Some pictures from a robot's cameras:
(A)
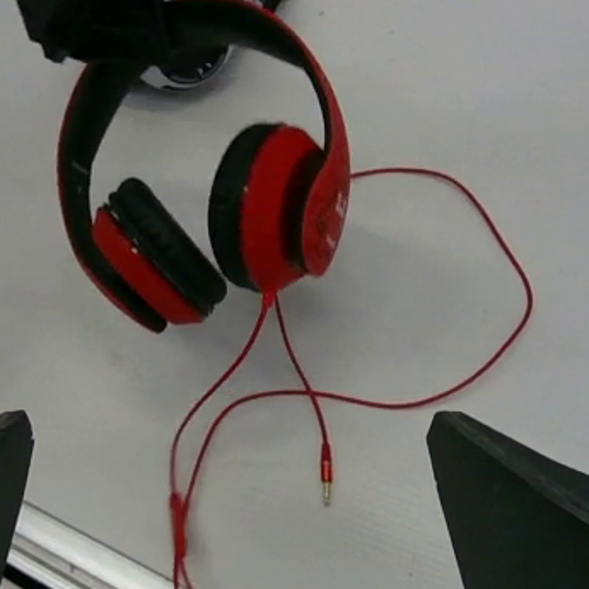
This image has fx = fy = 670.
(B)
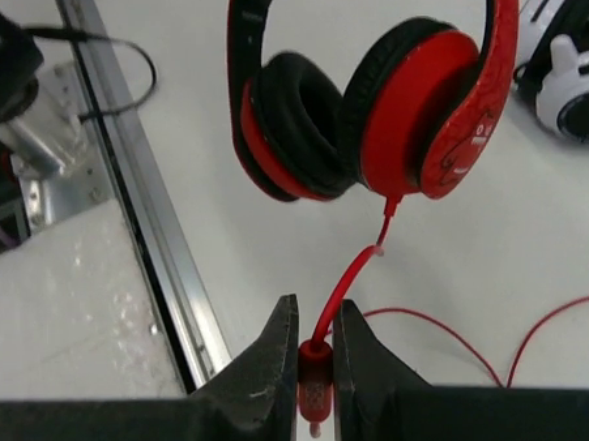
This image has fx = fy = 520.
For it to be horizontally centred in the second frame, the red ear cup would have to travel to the left.
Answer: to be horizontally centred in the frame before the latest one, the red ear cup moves right.
